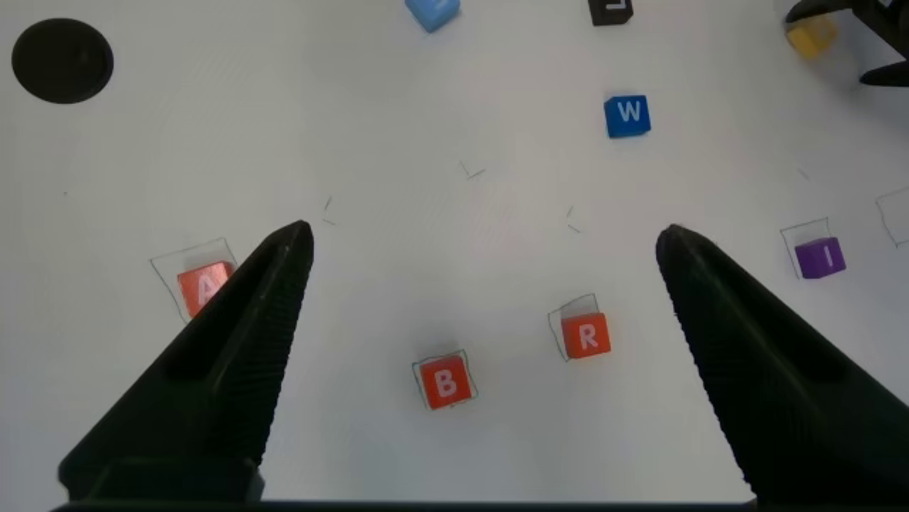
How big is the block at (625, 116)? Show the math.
Actual size ≈ 3.3 cm
Edge pixels: (606, 118), (647, 114)
Size in pixels = √((647 − 606)² + (118 − 114)²) = 41 px
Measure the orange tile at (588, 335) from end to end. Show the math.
Actual size ≈ 3.3 cm
Edge pixels: (564, 339), (607, 332)
Size in pixels = √((607 − 564)² + (339 − 332)²) = 44 px
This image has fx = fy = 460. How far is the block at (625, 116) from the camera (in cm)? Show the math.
Distance = focal length × actual size / size in pixels = 460 × 3.3 / 41 = 37.0 cm
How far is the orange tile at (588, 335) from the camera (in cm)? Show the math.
Distance = focal length × actual size / size in pixels = 460 × 3.3 / 44 = 34.5 cm
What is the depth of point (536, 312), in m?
0.349
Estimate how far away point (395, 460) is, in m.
0.320
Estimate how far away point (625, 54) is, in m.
0.382
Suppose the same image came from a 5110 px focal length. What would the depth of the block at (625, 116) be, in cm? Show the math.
Distance = focal length × actual size / size in pixels = 5110 × 3.3 / 41 = 411.3 cm
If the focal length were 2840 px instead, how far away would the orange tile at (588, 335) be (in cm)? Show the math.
Distance = focal length × actual size / size in pixels = 2840 × 3.3 / 44 = 213.0 cm
